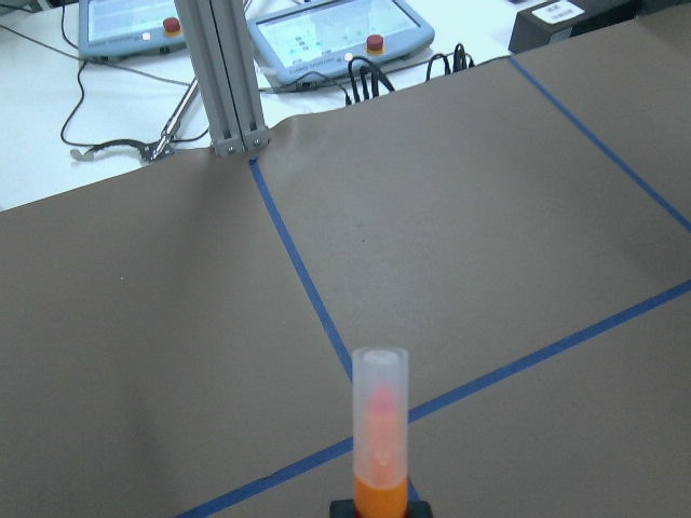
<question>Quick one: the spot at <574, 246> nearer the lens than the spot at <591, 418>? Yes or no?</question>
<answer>no</answer>
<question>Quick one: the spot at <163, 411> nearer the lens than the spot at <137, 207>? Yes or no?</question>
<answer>yes</answer>
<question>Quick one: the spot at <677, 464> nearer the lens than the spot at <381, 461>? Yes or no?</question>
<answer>no</answer>
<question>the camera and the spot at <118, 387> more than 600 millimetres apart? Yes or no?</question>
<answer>no</answer>
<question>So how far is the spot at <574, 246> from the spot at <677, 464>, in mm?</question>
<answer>219 millimetres</answer>
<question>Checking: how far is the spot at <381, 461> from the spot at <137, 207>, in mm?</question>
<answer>501 millimetres</answer>
